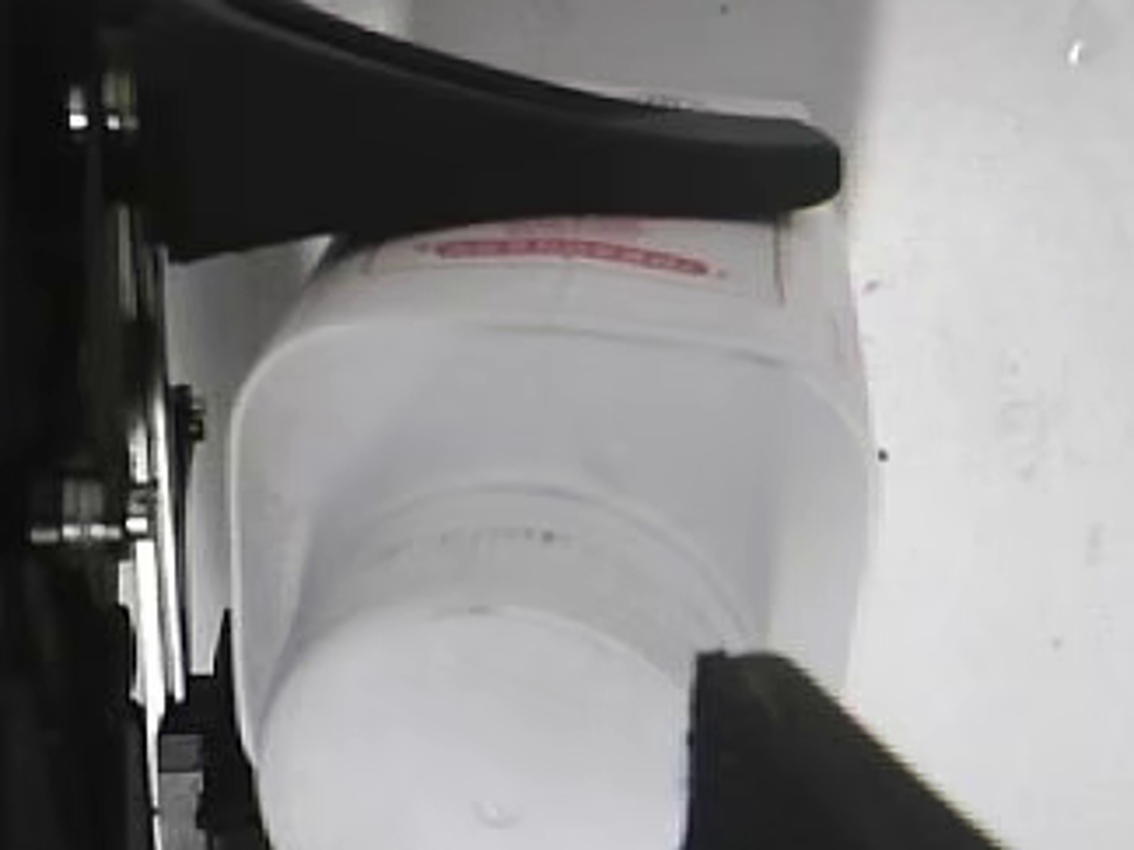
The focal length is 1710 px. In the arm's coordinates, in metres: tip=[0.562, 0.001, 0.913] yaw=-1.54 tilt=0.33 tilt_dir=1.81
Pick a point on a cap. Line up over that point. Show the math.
Cap: at (481, 788)
Spot straight below the gripper: (377, 730)
Offset right in the image: about 0.008 m
Offset up in the image: about -0.004 m
Image right, in the arm's axes = (cos(yaw), sin(yaw)) = (cos(-1.54), sin(-1.54)) = (0.031, -1.000)
Image up, in the arm's axes = (-sin(yaw), cos(yaw)) = (1.000, 0.031)
Move = offset right * image right + offset up * image up = 0.008 * (0.031, -1.000) + (-0.004) * (1.000, 0.031) = (-0.004, -0.008) m
New position = tip + move = (0.562, 0.001) + (-0.004, -0.008) = (0.558, -0.007) m
Length of the move = sqrt((-0.004)^2 + (-0.008)^2) = 0.009 m
Lined up before the move (within 0.02 m)? 0.009 < 0.02, so yes
